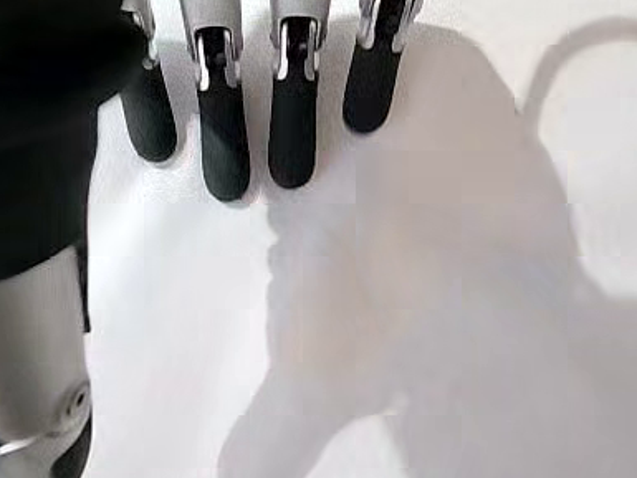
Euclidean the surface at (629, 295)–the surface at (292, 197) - 12 cm
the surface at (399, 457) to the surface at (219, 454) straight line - 6 cm
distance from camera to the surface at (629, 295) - 20 cm
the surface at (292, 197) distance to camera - 19 cm
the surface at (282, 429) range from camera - 18 cm
